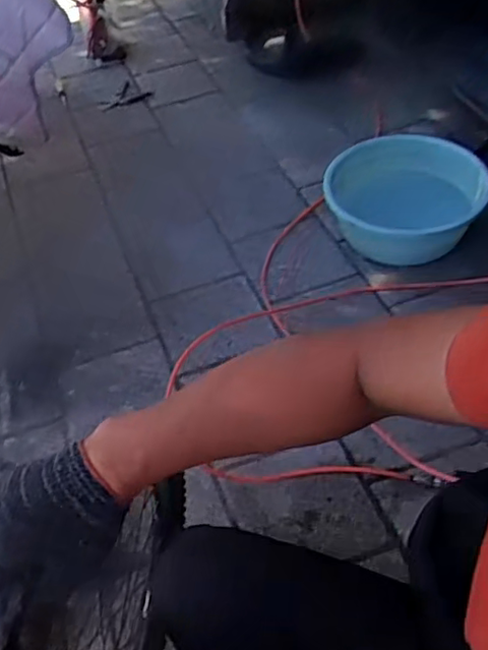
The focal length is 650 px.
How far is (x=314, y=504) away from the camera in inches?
45.82

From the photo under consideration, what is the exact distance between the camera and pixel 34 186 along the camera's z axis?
1846mm

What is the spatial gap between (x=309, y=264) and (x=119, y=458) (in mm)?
1162

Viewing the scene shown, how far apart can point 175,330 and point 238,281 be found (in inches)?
8.79

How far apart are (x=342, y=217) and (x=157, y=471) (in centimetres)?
114.2

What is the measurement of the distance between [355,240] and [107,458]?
1.163 m

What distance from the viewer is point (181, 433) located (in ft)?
1.607

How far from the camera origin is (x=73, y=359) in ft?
4.810

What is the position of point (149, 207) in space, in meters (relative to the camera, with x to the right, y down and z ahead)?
(-0.258, -0.323, 1.799)

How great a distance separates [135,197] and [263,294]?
20.68 inches

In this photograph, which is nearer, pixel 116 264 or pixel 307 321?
pixel 307 321

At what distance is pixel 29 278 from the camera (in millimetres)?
1690

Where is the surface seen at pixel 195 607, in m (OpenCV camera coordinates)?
(-0.049, 0.285, 0.648)

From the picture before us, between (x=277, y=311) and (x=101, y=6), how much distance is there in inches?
53.36

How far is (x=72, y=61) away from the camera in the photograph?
2.289 meters

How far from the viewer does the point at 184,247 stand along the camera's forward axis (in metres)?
1.695

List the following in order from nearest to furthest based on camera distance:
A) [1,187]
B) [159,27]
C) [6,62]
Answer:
1. [6,62]
2. [1,187]
3. [159,27]

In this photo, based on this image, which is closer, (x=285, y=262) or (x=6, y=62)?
(x=6, y=62)

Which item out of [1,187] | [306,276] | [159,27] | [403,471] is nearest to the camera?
[403,471]

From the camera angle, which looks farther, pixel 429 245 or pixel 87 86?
pixel 87 86

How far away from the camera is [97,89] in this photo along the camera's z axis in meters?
2.190

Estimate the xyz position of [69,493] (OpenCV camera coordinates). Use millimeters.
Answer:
(-129, 124, 475)

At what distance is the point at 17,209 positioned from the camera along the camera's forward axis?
181.6 centimetres
